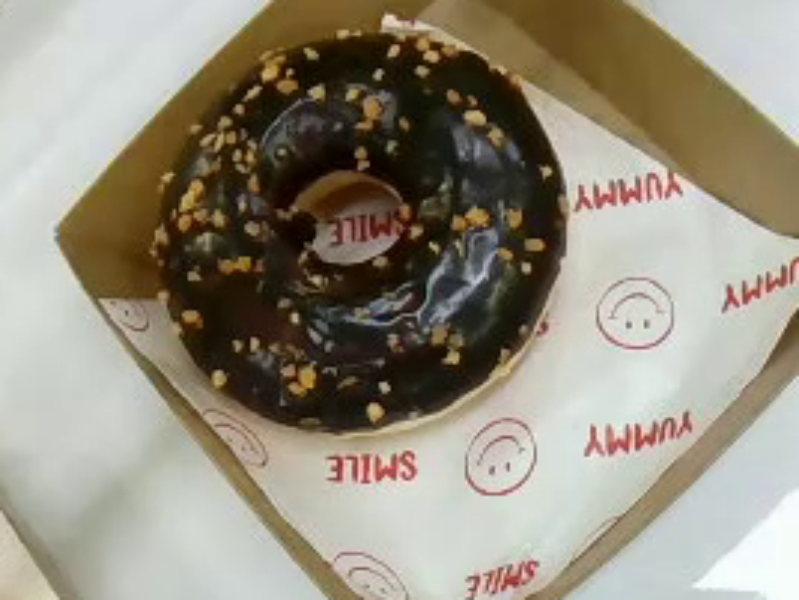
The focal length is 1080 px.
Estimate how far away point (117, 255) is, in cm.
24.7
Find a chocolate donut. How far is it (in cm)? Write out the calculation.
Position in the image: (311, 341)
Edges: (165, 279), (562, 180)
Size in pixels = √((562 − 165)² + (279 − 180)²) = 409 px
Real size ≈ 8.9 cm
Depth = focal length × real size / size in pixels = 1080 × 8.9 / 409 = 23.5 cm
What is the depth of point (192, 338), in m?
0.234
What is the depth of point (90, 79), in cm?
28.4
